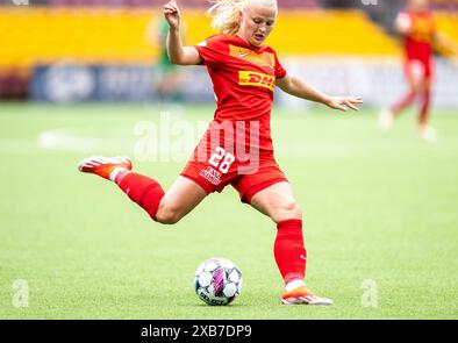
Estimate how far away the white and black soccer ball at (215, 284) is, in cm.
1280.5
